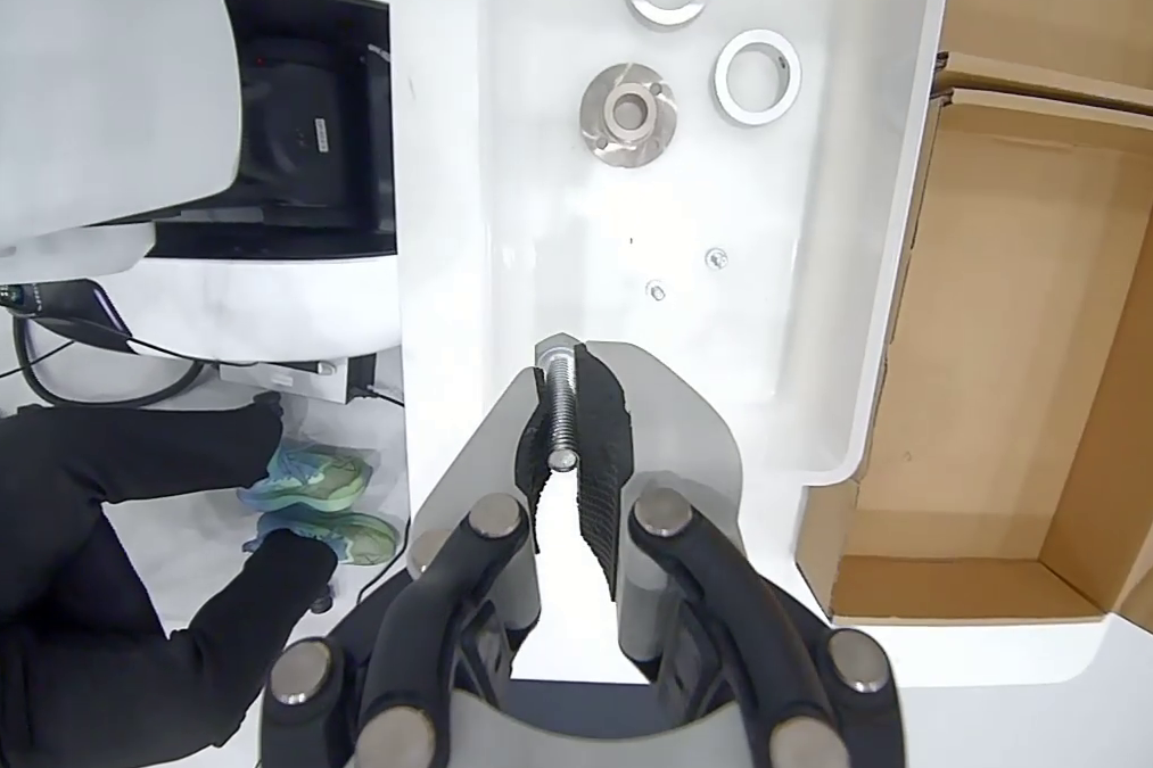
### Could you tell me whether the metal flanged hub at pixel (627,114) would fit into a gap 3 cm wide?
no

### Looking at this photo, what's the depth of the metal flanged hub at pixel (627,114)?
30.5 cm

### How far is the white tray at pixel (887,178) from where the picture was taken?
25.0 cm

